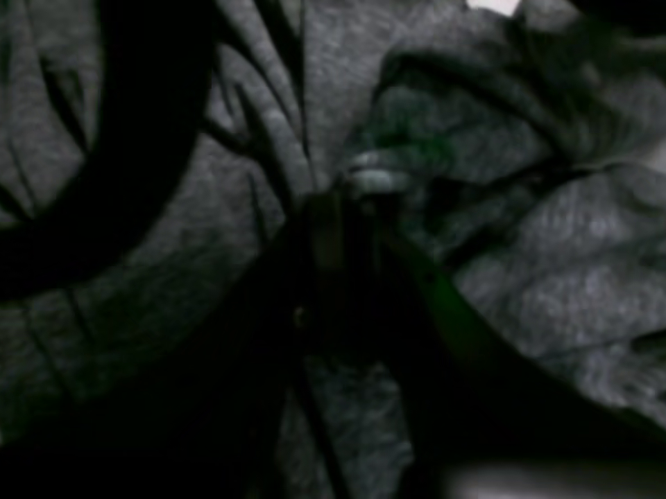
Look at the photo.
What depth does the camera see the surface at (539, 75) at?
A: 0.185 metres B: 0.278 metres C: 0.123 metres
C
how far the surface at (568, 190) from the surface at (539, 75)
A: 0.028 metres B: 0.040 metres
B
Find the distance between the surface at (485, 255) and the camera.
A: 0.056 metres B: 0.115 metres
B
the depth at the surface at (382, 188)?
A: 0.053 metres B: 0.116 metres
B
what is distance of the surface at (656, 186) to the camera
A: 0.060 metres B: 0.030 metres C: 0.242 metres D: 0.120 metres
D
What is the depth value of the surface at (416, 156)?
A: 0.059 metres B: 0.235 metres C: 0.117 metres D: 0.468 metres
C
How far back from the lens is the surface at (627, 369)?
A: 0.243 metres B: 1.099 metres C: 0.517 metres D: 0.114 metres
D
